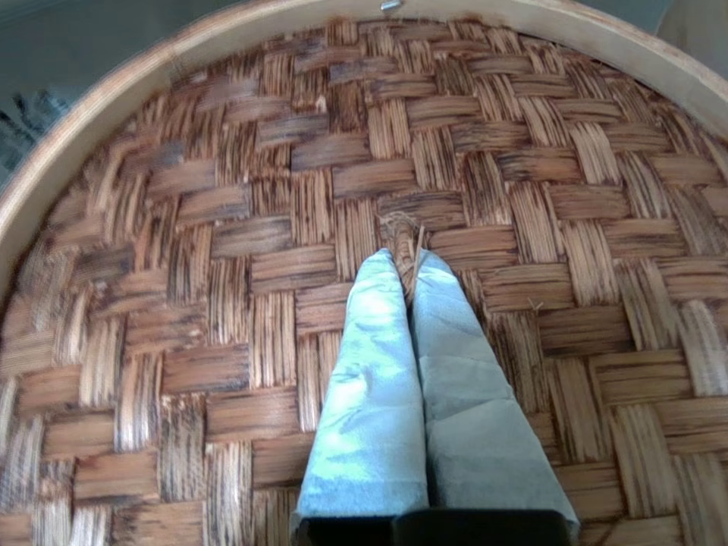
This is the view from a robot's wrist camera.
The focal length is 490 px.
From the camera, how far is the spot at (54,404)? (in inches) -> It's roughly 5.4in from the lens.
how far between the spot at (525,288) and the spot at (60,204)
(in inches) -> Estimated: 6.1in.
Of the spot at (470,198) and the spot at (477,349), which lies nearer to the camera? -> The spot at (477,349) is nearer.
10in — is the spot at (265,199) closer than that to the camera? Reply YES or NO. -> YES.
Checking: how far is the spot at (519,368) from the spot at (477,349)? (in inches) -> My estimate is 1.2in.
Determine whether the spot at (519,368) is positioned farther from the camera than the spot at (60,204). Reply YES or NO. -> NO.
